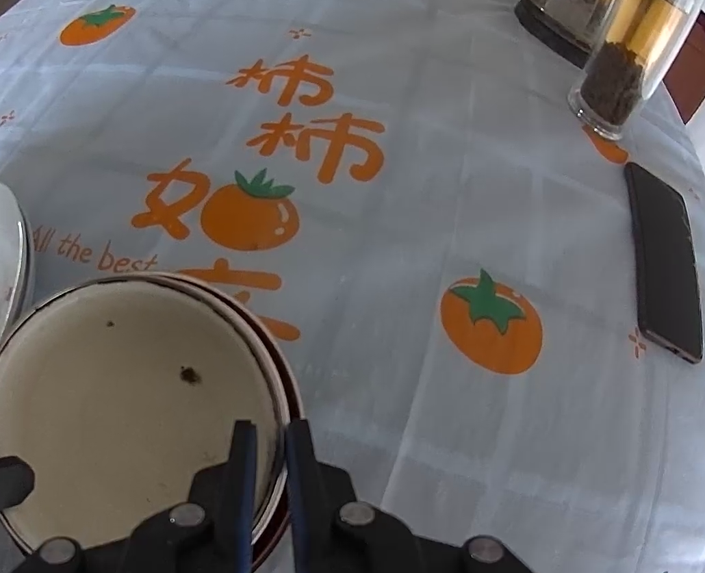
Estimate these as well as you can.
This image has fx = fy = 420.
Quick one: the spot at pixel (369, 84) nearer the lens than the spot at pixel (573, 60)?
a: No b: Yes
b
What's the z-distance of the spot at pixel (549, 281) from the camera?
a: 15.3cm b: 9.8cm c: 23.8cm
c
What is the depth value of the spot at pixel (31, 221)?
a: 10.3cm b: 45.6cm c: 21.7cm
c
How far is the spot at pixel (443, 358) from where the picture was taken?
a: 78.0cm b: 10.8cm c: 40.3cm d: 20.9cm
d
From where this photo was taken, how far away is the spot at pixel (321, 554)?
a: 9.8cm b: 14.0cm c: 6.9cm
c
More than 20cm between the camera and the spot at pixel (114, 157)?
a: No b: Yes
b
